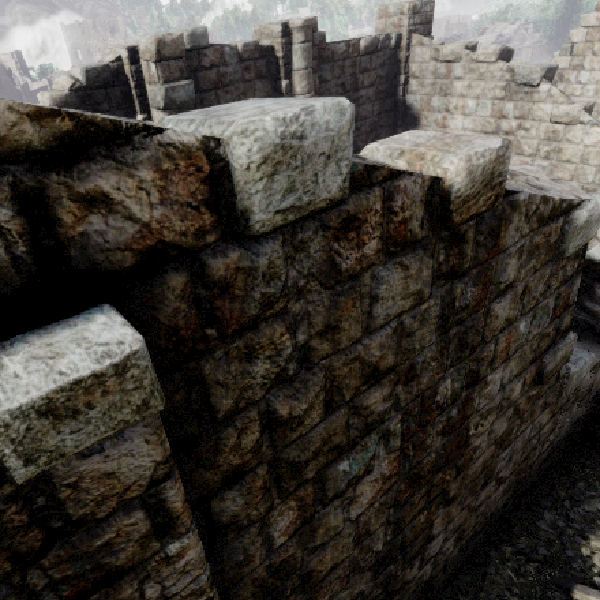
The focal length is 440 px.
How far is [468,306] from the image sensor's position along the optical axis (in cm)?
354

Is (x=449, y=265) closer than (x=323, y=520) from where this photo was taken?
Yes

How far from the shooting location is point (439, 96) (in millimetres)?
14448

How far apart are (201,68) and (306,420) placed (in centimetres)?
1063

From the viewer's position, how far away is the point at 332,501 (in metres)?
3.31

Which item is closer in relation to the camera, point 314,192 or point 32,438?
point 32,438

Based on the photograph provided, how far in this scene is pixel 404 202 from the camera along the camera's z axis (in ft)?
8.15

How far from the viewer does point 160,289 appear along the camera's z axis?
65.5 inches

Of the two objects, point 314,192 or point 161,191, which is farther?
point 314,192

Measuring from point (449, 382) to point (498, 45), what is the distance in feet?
40.7

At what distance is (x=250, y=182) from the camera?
1687 mm

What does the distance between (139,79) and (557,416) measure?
10.5 m

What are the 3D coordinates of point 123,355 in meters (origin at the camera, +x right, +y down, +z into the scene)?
(-0.50, 0.16, 1.20)

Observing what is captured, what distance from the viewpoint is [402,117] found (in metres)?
15.6

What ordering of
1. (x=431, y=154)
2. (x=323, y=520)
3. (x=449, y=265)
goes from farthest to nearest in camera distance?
(x=323, y=520) → (x=449, y=265) → (x=431, y=154)

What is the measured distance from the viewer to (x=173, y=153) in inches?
59.1

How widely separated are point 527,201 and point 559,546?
661 centimetres

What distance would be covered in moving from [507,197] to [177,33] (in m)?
8.59

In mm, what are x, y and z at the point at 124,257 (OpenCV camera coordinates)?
(-631, -153, 1520)

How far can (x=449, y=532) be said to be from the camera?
18.9 ft

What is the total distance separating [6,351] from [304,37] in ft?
41.7

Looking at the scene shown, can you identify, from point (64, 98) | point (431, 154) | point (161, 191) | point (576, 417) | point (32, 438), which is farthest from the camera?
point (64, 98)

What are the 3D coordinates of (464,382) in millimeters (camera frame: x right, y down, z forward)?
(1487, 757, 4118)
